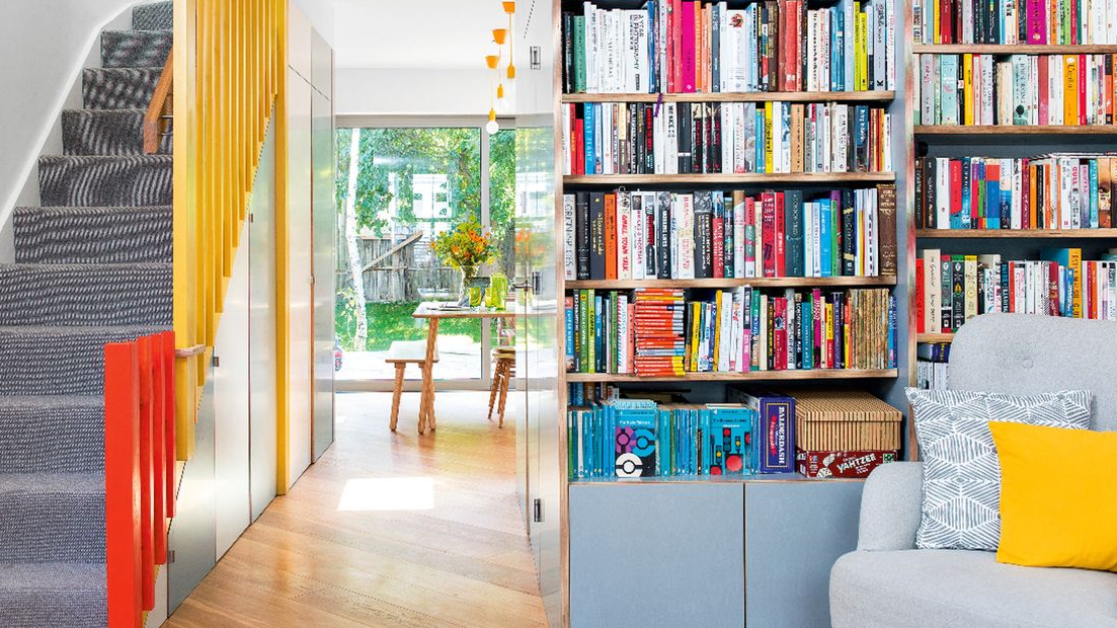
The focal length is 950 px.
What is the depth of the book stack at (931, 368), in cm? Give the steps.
Edge pixels: (933, 342), (933, 389)
Actual size ≈ 13.2 cm
Apparent size = 389 − 342 = 47 px
Distance from the camera = focal length × actual size / apparent size = 950 × 13.2 / 47 = 266.8 cm
